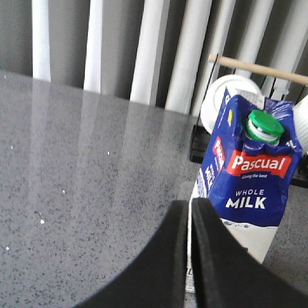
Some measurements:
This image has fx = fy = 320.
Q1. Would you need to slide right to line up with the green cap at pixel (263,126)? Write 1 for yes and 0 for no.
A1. 1

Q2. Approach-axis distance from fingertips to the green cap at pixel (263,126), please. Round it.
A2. Roughly 13cm.

